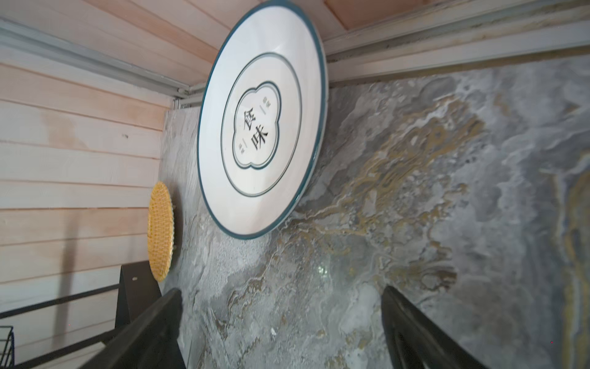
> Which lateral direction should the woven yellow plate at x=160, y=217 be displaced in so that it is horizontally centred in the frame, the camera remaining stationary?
right
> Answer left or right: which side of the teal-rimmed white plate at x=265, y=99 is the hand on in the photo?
right
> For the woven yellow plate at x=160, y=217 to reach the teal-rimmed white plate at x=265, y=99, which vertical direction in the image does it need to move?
up
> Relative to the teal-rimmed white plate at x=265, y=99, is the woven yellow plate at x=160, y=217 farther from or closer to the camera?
farther
